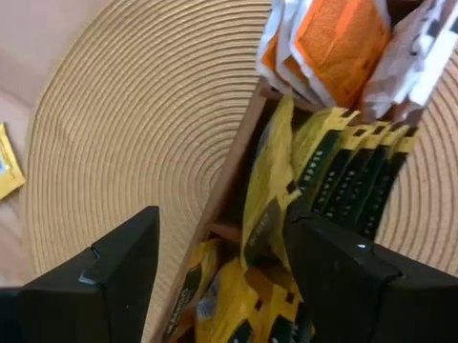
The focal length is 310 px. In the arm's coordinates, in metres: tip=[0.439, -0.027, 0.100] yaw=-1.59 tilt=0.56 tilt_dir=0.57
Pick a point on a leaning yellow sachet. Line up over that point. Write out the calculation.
Leaning yellow sachet: at (266, 194)
Spot straight below the gripper: (245, 217)
Gap right in the picture ≈ 0.011 m
Gap up in the picture ≈ 0.010 m
Picture right, in the arm's axes = (cos(yaw), sin(yaw)) = (cos(-1.59), sin(-1.59)) = (-0.019, -1.000)
Picture up, in the arm's axes = (-sin(yaw), cos(yaw)) = (1.000, -0.019)
Move = gap right * picture right + gap up * picture up = 0.011 * (-0.019, -1.000) + 0.010 * (1.000, -0.019) = (0.010, -0.011) m
Target = tip + move = (0.439, -0.027) + (0.010, -0.011) = (0.449, -0.038) m
Length of the move = sqrt(0.010^2 + (-0.011)^2) = 0.015 m
Lined up already (within 0.02 m)? 0.015 < 0.02, so yes
